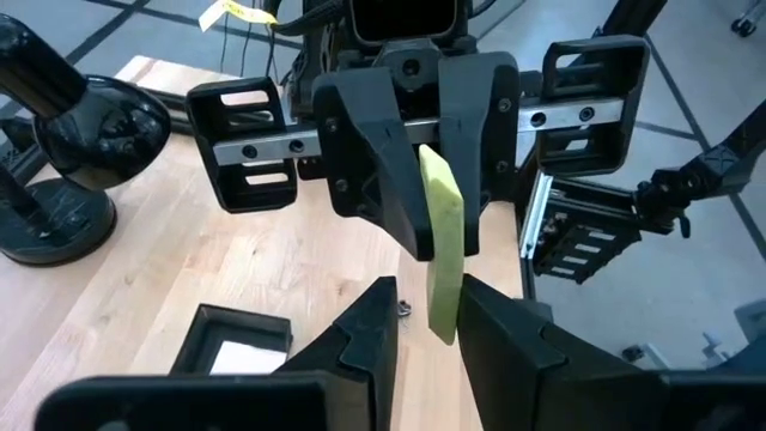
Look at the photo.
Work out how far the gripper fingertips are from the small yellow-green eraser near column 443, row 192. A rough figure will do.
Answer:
3 cm
